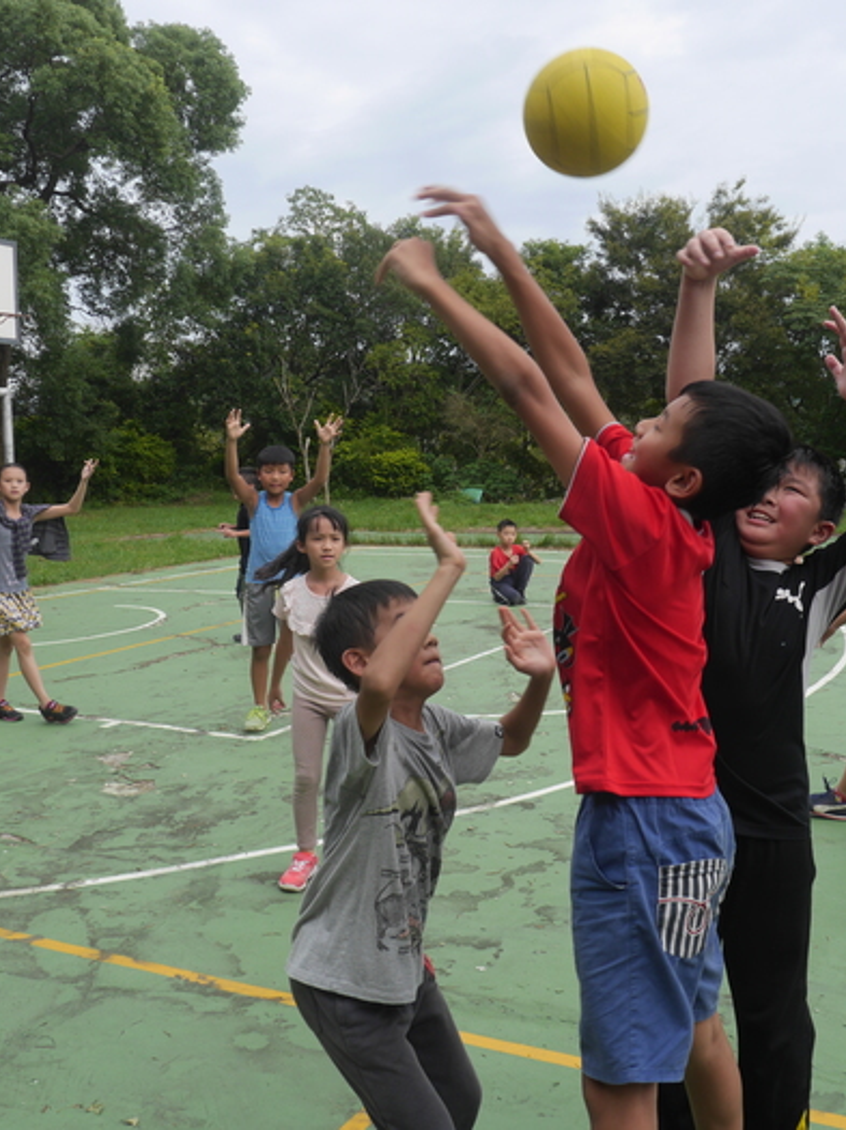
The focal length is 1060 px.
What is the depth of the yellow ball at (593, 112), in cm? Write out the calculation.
Opposite edges: (586, 47), (586, 178)
Real size: about 30.9 cm
Size in the image = 178 - 47 = 131 px
Distance from the camera = focal length * real size / size in the image = 1060 * 30.9 / 131 = 250.0 cm
